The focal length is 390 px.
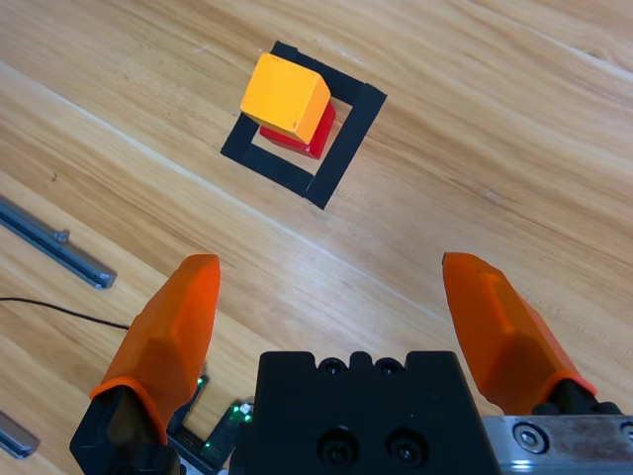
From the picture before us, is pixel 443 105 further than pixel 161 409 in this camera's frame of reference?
Yes

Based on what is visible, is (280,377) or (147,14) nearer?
(280,377)

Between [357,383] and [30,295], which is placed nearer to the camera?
[357,383]

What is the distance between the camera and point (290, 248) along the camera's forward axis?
0.321 metres

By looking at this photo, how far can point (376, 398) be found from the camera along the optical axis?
73mm

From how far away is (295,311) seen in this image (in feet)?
1.058

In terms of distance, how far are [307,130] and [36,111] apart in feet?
0.937

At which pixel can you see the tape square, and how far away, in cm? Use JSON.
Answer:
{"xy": [340, 148], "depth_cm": 31.0}

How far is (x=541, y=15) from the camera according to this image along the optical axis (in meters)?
0.278

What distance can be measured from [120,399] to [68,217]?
13.48 inches

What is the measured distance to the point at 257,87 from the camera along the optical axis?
239 millimetres

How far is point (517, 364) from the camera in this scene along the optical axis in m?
0.101

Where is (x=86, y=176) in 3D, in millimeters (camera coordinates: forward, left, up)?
(354, 212, 64)

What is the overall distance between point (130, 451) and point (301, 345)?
0.249m

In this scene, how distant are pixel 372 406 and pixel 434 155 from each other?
0.259m

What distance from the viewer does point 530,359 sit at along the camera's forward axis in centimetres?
9.7

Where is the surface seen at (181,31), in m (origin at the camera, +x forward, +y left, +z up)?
(0.331, 0.116, 0.185)

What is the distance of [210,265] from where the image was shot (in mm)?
131

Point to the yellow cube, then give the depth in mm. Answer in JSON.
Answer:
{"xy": [286, 96], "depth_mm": 235}
